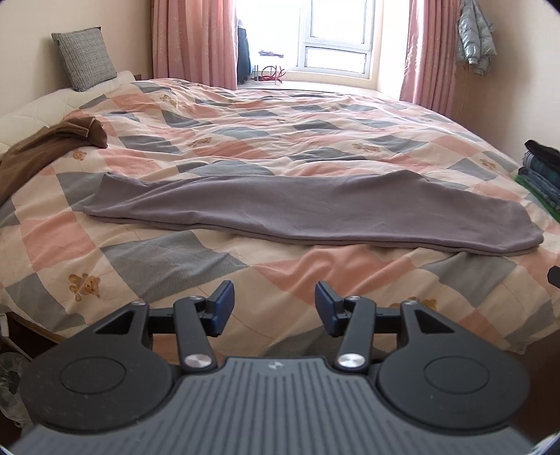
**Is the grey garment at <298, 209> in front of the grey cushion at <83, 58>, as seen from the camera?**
yes

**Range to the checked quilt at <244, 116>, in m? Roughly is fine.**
0.97 meters

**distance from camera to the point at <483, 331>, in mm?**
289 millimeters

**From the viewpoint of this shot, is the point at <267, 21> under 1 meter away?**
no

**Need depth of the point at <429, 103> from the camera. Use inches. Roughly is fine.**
73 inches

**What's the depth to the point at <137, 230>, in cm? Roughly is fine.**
37 centimeters

